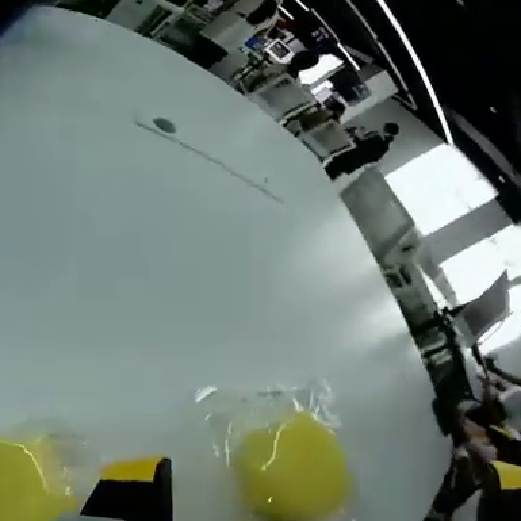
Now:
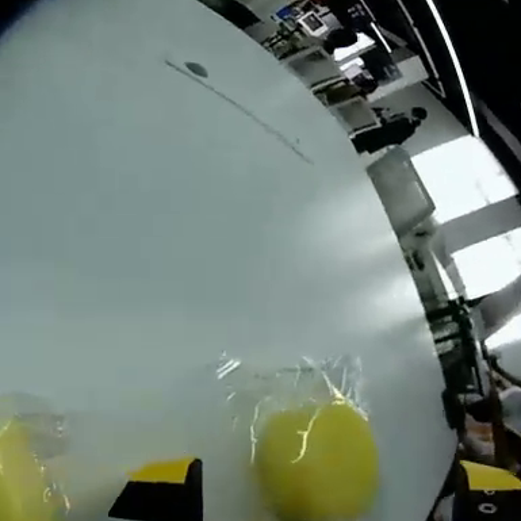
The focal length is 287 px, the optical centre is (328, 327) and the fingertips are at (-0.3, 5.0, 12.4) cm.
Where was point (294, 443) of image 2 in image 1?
[266, 450]
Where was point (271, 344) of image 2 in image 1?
[258, 369]
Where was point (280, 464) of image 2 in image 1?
[253, 471]
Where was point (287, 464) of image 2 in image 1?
[260, 470]
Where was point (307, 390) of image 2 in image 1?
[282, 409]
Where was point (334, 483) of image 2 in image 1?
[303, 485]
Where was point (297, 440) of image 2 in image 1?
[268, 448]
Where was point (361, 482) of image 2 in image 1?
[328, 484]
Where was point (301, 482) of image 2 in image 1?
[271, 485]
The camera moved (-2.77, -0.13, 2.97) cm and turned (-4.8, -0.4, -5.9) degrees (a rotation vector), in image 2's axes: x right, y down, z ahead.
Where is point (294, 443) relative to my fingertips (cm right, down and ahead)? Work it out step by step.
Match in image 1: (266, 450)
Lens distortion: too large to triangulate
Estimated depth ≈ 14.1 cm
Right of the camera ≈ -1.8 cm
Down from the camera ≈ 6.1 cm
From the fingertips = (right, down, depth) − fingertips = (-1.8, 6.1, 14.1) − (-0.3, 5.0, 12.4) = (-1.5, 1.1, 1.7) cm
Between the fingers? no
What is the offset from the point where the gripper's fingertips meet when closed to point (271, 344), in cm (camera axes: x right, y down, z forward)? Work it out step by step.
Match in image 1: (258, 369)
Lens distortion: too large to triangulate
Estimated depth ≈ 19.7 cm
Right of the camera = (x − centre x) × depth / focal length = (271 − 328) × 19.7 / 287 = -3.9 cm
Down from the camera = (y − centre y) × depth / focal length = (344 − 327) × 19.7 / 287 = 1.2 cm
From the fingertips = (right, down, depth) − fingertips = (-3.9, 1.2, 19.7) − (-0.3, 5.0, 12.4) = (-3.6, -3.8, 7.3) cm
Between the fingers? no
